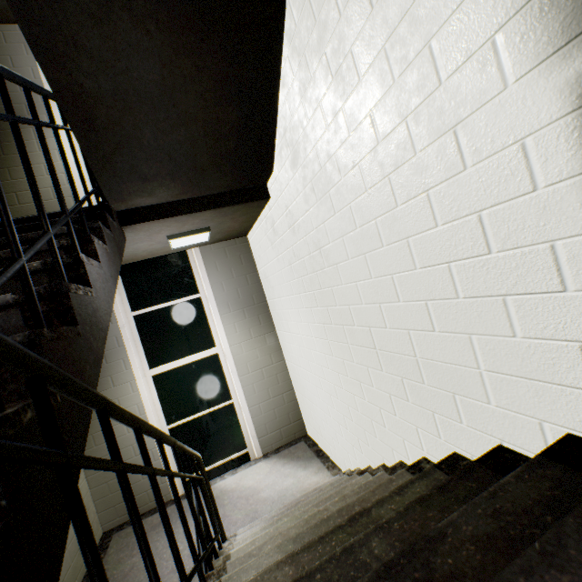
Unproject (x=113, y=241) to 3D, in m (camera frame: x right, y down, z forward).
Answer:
(-1.33, -0.37, 2.18)

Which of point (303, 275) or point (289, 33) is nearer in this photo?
point (289, 33)

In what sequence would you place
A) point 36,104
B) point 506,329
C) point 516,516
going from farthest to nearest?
point 36,104, point 506,329, point 516,516

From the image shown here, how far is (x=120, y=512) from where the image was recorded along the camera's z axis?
3883mm

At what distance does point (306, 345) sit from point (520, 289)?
102 inches

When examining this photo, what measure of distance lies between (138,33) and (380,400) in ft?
9.43

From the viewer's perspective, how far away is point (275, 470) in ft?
13.2

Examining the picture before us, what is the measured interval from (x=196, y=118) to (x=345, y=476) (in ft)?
11.6

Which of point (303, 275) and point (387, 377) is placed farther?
point (303, 275)

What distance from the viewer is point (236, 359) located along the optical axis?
450cm

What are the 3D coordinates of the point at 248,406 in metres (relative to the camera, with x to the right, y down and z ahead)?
(-0.65, 1.79, 4.49)

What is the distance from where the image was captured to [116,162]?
223 cm

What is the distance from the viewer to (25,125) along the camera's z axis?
12.8 ft

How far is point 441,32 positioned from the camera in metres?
1.05

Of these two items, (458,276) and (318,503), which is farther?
(318,503)

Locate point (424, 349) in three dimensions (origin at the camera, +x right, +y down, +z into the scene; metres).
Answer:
(0.74, 0.32, 1.61)

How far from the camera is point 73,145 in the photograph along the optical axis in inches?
81.0

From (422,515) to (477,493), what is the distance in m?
0.23

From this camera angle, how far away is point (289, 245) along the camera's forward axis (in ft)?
10.0

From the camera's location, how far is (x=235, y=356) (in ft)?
14.7

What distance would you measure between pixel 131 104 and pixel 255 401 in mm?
3965

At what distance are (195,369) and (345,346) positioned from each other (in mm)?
2849

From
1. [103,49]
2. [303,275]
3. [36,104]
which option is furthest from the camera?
[36,104]
